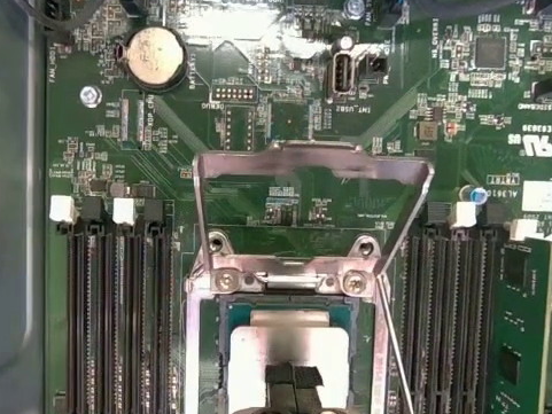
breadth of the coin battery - 24 mm
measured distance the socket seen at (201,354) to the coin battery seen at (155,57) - 111 mm
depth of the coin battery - 161 mm
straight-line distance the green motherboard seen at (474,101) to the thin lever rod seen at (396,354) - 102 mm
